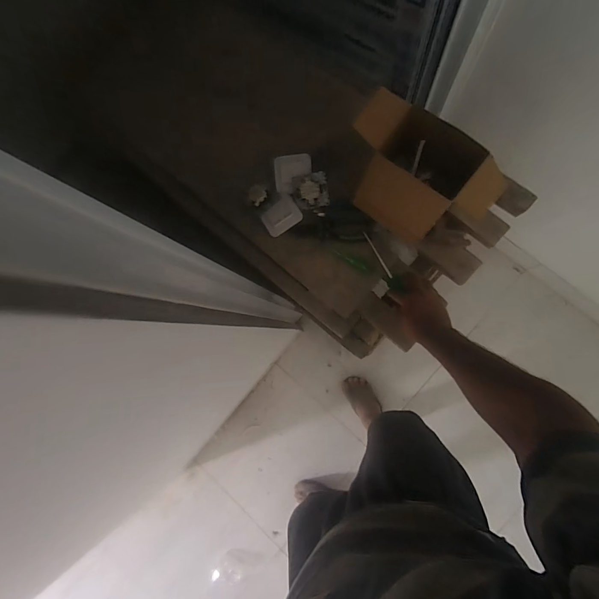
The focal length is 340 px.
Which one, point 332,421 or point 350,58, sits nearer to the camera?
point 350,58

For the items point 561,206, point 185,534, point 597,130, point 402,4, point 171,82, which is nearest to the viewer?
point 402,4

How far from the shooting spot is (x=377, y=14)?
699 mm

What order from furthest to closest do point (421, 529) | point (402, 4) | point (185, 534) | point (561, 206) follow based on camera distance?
1. point (185, 534)
2. point (561, 206)
3. point (402, 4)
4. point (421, 529)

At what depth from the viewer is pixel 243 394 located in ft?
4.47

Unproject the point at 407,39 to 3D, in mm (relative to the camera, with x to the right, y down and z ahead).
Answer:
(220, -529, 697)

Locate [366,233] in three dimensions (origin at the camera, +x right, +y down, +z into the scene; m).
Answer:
(0.137, -0.134, 0.696)

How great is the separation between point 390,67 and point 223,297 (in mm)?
646

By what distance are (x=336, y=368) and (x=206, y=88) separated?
99.5 cm

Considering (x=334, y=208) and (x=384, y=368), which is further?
(x=384, y=368)

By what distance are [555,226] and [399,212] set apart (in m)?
0.87

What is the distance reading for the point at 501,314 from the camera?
4.092 ft

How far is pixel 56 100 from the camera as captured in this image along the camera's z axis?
0.65m

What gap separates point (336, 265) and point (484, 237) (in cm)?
30.4

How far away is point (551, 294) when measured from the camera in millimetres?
1276

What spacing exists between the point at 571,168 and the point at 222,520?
5.523 ft

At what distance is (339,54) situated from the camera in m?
0.82

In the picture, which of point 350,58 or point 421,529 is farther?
point 350,58

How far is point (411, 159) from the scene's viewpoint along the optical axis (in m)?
0.66

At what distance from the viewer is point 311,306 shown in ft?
2.42

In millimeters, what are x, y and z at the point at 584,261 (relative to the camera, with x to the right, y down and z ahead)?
(924, -123, 1112)

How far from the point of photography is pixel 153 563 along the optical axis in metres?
1.33

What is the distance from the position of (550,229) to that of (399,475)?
1.05 meters
